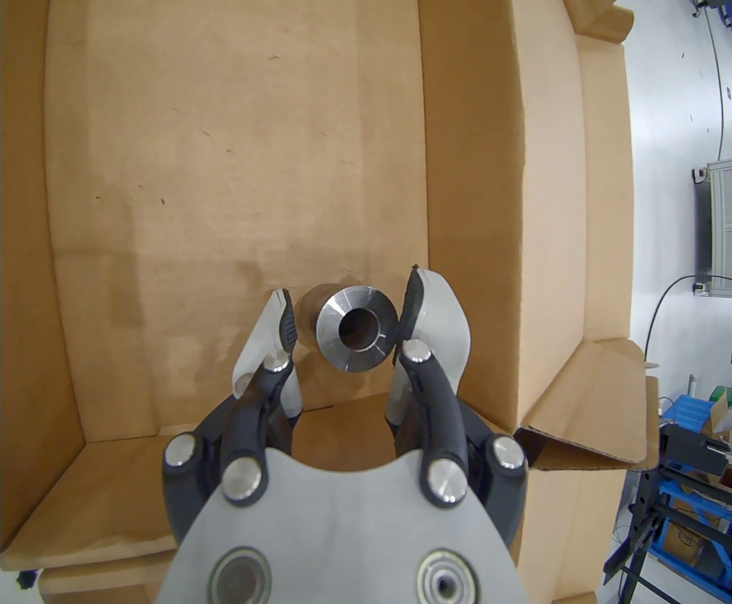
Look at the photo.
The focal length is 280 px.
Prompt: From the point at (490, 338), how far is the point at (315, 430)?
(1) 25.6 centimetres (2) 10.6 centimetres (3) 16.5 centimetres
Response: (2)

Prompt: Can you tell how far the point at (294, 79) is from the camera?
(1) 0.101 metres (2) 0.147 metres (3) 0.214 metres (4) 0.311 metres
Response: (2)

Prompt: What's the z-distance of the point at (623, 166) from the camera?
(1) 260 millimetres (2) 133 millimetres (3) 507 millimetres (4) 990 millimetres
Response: (1)

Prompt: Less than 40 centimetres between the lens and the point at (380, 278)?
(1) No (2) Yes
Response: (2)

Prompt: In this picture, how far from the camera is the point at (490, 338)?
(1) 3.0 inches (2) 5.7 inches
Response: (2)

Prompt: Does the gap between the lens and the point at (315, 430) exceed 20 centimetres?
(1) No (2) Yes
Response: (1)

